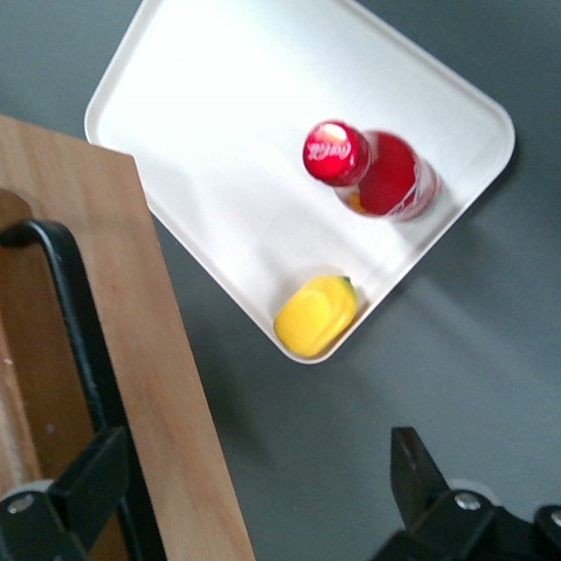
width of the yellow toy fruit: 1.9 inches.
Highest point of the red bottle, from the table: 7.4 inches.
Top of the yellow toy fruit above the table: 1.6 inches.
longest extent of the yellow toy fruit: 3.1 inches.
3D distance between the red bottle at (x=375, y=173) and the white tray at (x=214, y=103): 10.3 inches.
